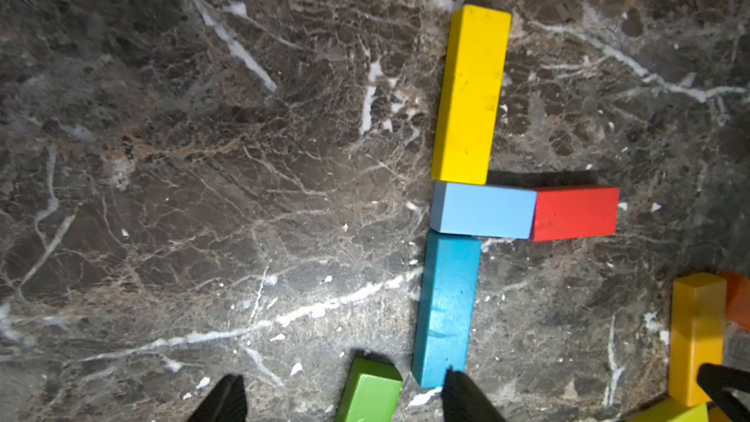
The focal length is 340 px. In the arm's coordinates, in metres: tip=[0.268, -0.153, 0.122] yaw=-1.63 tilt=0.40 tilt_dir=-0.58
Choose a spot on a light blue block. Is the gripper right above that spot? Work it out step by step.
Light blue block: at (486, 211)
Going straight down, the gripper lands at: (301, 264)
Offset right in the picture: about 0.105 m
Offset up in the picture: about 0.029 m
Picture right, in the arm's axes = (cos(yaw), sin(yaw)) = (cos(-1.63), sin(-1.63)) = (-0.059, -0.998)
Picture up, in the arm's axes = (-sin(yaw), cos(yaw)) = (0.998, -0.059)
Move = offset right * picture right + offset up * picture up = 0.105 * (-0.059, -0.998) + 0.029 * (0.998, -0.059) = (0.023, -0.107) m
Target = tip + move = (0.268, -0.153) + (0.023, -0.107) = (0.291, -0.260) m
Distance to move = sqrt(0.023^2 + (-0.107)^2) = 0.109 m
Lined up (within 0.02 m)? 0.109 >= 0.02, so no
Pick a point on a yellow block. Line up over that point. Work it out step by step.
Yellow block: at (480, 25)
Going straight down, the gripper lands at: (301, 264)
Offset right in the picture: about 0.096 m
Offset up in the picture: about 0.125 m
Picture right, in the arm's axes = (cos(yaw), sin(yaw)) = (cos(-1.63), sin(-1.63)) = (-0.059, -0.998)
Picture up, in the arm's axes = (-sin(yaw), cos(yaw)) = (0.998, -0.059)
Move = offset right * picture right + offset up * picture up = 0.096 * (-0.059, -0.998) + 0.125 * (0.998, -0.059) = (0.119, -0.103) m
Target = tip + move = (0.268, -0.153) + (0.119, -0.103) = (0.387, -0.256) m
Distance to move = sqrt(0.119^2 + (-0.103)^2) = 0.157 m
Lined up before moving (within 0.02 m)? 0.157 >= 0.02, so no
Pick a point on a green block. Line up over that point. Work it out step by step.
Green block: at (372, 391)
Going straight down, the gripper lands at: (301, 264)
Offset right in the picture: about 0.039 m
Offset up in the picture: about -0.072 m
Picture right, in the arm's axes = (cos(yaw), sin(yaw)) = (cos(-1.63), sin(-1.63)) = (-0.059, -0.998)
Picture up, in the arm's axes = (-sin(yaw), cos(yaw)) = (0.998, -0.059)
Move = offset right * picture right + offset up * picture up = 0.039 * (-0.059, -0.998) + (-0.072) * (0.998, -0.059) = (-0.074, -0.035) m
Target = tip + move = (0.268, -0.153) + (-0.074, -0.035) = (0.194, -0.188) m
Distance to move = sqrt((-0.074)^2 + (-0.035)^2) = 0.082 m
Lined up before moving (within 0.02 m)? 0.082 >= 0.02, so no
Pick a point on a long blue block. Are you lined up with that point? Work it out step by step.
Long blue block: at (453, 253)
Going straight down, the gripper lands at: (301, 264)
Offset right in the picture: about 0.087 m
Offset up in the picture: about 0.006 m
Picture right, in the arm's axes = (cos(yaw), sin(yaw)) = (cos(-1.63), sin(-1.63)) = (-0.059, -0.998)
Picture up, in the arm's axes = (-sin(yaw), cos(yaw)) = (0.998, -0.059)
Move = offset right * picture right + offset up * picture up = 0.087 * (-0.059, -0.998) + 0.006 * (0.998, -0.059) = (0.001, -0.087) m
Target = tip + move = (0.268, -0.153) + (0.001, -0.087) = (0.269, -0.240) m
Distance to move = sqrt(0.001^2 + (-0.087)^2) = 0.087 m
Lined up (within 0.02 m)? 0.087 >= 0.02, so no
